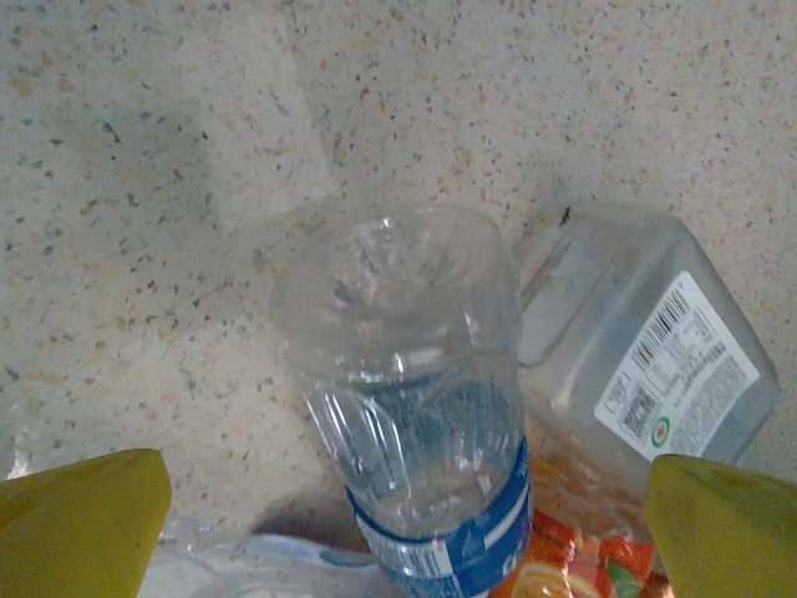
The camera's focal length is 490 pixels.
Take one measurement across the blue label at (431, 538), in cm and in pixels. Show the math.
True size ≈ 5.2 cm
Endpoints: (375, 555), (531, 508)
Size in the image = √((531 − 375)² + (555 − 508)²) = 163 px
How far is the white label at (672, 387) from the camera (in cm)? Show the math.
True size ≈ 6.0 cm
Endpoints: (630, 444), (722, 320)
Size in the image = √((722 − 630)² + (444 − 320)²) = 154 px
Distance from the camera = focal length × true size ÷ size in the image = 490 × 6.0 ÷ 154 = 19.1 cm
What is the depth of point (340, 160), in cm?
15.7
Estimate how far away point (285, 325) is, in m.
0.163
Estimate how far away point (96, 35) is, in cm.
12.1
